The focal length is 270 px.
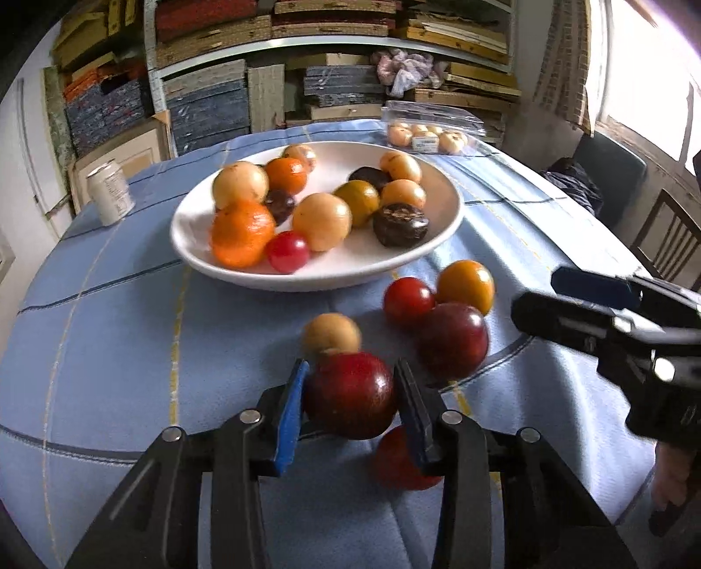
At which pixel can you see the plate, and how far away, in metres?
[316,275], 0.134 metres

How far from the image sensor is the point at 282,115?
1042mm

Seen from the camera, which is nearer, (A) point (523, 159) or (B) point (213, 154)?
(B) point (213, 154)

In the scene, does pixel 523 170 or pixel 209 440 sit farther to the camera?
pixel 523 170

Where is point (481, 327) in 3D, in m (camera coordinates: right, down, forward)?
(0.063, 0.015, 0.121)

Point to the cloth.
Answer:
(109, 328)

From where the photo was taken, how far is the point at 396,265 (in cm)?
14.3

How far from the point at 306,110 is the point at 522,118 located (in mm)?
1237

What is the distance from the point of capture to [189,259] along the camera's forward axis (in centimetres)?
14.6

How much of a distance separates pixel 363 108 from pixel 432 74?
0.402m

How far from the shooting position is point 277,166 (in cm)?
22.0

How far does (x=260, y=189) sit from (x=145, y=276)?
0.133 m

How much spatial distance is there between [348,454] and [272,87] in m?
1.367

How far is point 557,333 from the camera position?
0.079m

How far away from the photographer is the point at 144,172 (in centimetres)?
39.4

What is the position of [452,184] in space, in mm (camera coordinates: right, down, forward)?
(92, -104, 219)

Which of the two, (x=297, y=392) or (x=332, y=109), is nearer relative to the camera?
(x=297, y=392)

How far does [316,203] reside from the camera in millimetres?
173

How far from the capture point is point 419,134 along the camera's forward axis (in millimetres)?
375

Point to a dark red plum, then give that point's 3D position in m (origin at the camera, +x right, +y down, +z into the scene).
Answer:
(350, 394), at (0.000, 0.036, 0.096)
